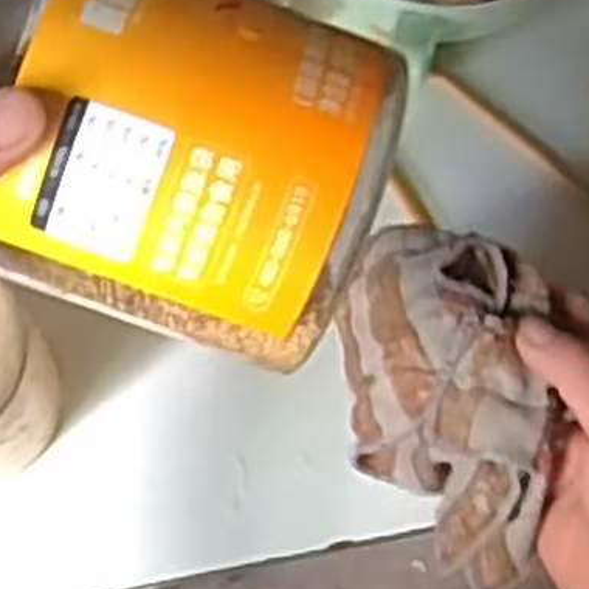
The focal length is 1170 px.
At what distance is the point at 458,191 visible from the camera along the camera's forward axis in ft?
1.928

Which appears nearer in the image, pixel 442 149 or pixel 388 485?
pixel 388 485

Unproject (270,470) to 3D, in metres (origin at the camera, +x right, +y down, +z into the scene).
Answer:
(-0.011, 0.078, 0.530)

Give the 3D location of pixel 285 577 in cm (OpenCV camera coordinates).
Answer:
(-1.1, 31.1, 131.4)

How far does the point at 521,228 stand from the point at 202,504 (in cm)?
20.5

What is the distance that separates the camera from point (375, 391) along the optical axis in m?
0.463

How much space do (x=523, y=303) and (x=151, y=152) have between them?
0.188 meters

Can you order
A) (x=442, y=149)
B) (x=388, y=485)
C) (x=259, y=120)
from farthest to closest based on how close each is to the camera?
(x=442, y=149) > (x=388, y=485) > (x=259, y=120)

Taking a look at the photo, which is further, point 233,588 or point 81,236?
point 233,588

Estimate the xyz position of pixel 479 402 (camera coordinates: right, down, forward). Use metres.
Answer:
(0.063, 0.037, 0.411)

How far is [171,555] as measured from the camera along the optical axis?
0.522 m

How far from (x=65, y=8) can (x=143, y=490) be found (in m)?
0.298

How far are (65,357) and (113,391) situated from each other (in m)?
0.028

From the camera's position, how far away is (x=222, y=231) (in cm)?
28.4

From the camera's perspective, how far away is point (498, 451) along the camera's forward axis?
1.350 feet

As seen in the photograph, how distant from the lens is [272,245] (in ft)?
0.938

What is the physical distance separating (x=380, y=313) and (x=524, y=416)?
68mm

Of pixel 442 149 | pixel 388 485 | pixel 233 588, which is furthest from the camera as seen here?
pixel 233 588

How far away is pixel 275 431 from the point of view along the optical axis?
1.756 ft

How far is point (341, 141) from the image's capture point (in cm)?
28.7

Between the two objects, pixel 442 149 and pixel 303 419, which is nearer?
pixel 303 419

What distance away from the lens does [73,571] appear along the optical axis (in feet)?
1.687
